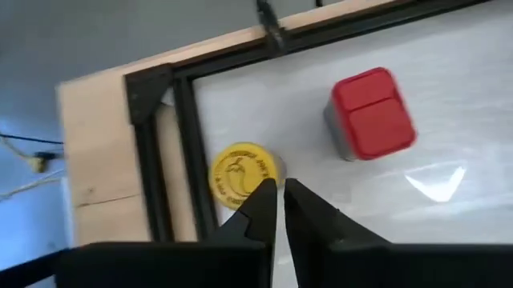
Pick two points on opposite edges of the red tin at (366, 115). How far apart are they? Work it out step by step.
Real span ≈ 6.5 cm
Opposite edges: (352, 76), (381, 156)
Span in the image = √((381 - 352)² + (156 - 76)²) = 85 px
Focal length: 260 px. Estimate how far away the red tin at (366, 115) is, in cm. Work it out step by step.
Distance from the camera = focal length × real span / span in the image = 260 × 6.5 / 85 = 19.9 cm
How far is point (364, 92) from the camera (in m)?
0.197
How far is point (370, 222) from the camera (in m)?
0.268
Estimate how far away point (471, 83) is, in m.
0.261
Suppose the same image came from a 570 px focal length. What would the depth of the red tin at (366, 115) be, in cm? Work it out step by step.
Distance from the camera = focal length × real span / span in the image = 570 × 6.5 / 85 = 43.6 cm
